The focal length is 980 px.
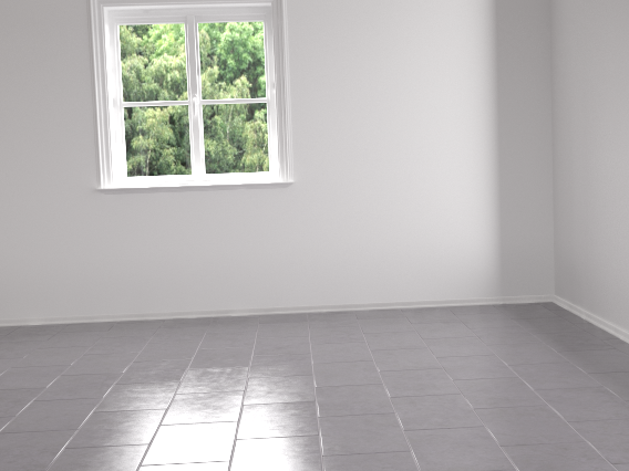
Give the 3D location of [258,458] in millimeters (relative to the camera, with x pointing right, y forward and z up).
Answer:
(-187, 3309, -751)

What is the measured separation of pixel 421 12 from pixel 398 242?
1489mm

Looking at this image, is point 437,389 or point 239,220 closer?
point 437,389

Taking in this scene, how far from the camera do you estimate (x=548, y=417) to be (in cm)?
364

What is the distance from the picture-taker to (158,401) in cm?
417

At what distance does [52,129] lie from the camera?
6296mm

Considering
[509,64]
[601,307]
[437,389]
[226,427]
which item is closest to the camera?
[226,427]

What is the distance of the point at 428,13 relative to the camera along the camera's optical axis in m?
6.29

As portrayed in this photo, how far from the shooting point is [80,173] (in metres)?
6.32

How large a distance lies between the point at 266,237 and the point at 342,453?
3174mm

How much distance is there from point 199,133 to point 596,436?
3.82 meters

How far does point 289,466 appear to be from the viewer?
3208mm

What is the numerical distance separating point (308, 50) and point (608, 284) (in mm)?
2406

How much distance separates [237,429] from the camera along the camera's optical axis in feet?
12.1

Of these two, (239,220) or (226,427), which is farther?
(239,220)

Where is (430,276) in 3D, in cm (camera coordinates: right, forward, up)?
(76, 642, -27)

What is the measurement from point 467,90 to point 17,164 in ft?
9.55

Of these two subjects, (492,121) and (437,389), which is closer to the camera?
(437,389)

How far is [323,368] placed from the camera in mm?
4680

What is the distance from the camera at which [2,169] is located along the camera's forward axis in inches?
248

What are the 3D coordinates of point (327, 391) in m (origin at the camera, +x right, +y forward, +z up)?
(0.06, 4.21, -0.67)

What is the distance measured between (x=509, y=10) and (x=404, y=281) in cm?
188

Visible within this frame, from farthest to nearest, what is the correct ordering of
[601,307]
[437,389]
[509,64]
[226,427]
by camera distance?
1. [509,64]
2. [601,307]
3. [437,389]
4. [226,427]
